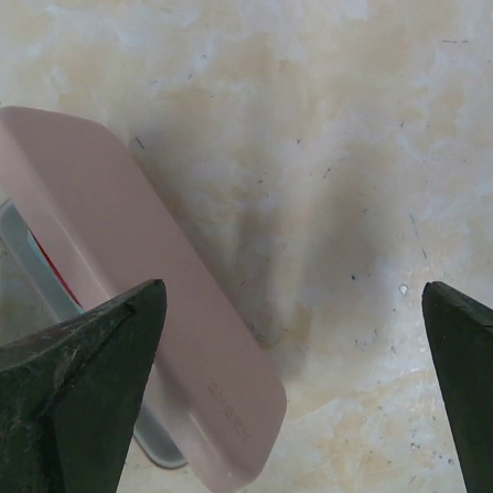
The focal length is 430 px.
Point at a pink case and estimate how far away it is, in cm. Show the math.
Position in the image: (78, 189)
Opposite edges: (22, 108), (264, 464)
Size in the image = √((264 − 22)² + (464 − 108)²) = 430 px
Actual size ≈ 16.0 cm
Distance = focal length × actual size / size in the image = 430 × 16.0 / 430 = 16.0 cm
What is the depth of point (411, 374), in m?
0.223
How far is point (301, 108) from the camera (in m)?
0.222
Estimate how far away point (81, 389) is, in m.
0.093
